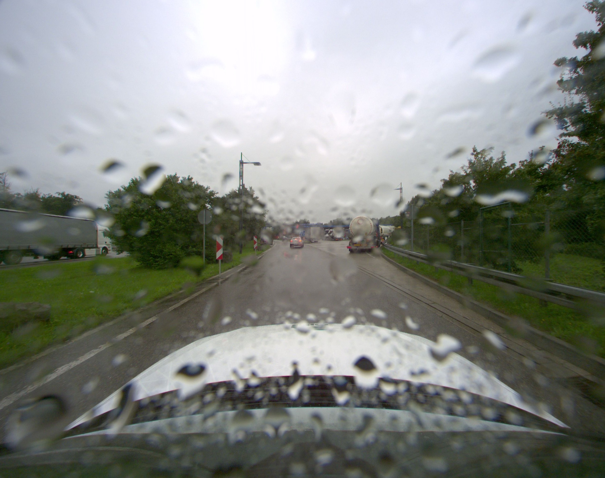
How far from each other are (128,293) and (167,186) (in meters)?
8.35

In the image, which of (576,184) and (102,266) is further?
(102,266)

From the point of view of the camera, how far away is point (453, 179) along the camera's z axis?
16763mm

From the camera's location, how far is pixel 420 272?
8103mm

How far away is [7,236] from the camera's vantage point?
16359 mm

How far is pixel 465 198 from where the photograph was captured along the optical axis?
694 inches

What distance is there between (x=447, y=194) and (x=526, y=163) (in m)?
10.2

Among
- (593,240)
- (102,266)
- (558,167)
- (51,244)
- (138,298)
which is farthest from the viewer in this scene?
(51,244)

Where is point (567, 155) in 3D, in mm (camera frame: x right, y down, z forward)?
(6965, -2158, 6049)

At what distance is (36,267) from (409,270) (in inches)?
825

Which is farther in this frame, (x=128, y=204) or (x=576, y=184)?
(x=128, y=204)

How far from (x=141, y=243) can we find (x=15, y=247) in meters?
14.4

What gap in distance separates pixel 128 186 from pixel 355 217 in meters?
15.8

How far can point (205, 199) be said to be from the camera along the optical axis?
13.5 meters

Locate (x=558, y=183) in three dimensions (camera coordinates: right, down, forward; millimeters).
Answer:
(8206, -1738, 7380)

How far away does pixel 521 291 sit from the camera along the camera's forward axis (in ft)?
12.7

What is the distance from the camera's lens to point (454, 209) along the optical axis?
1932cm

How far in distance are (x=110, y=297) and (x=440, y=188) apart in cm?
2231

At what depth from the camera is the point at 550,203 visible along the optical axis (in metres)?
6.51

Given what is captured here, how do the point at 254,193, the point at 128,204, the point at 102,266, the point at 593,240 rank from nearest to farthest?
1. the point at 593,240
2. the point at 128,204
3. the point at 102,266
4. the point at 254,193

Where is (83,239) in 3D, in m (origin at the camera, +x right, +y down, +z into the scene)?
(-22.80, 0.17, 23.16)

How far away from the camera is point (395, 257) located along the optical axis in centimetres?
1295
